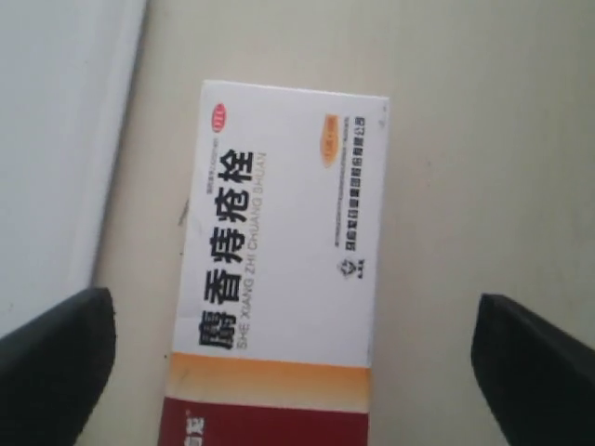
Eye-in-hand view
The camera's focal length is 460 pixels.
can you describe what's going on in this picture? a white box with chinese text, an orange stripe and a dark red end lies on a pale surface. dark, blurry gripper fingers poke in from the left and right edges. there's also part of a plain whitish object along the left side.
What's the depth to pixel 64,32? 17.2cm.
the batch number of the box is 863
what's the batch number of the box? it's 863
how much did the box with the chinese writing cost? i can't tell what it cost from the photo.
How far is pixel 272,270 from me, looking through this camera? 11.8cm.
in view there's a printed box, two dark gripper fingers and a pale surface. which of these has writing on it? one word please box
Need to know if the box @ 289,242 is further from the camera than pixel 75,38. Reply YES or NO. NO.
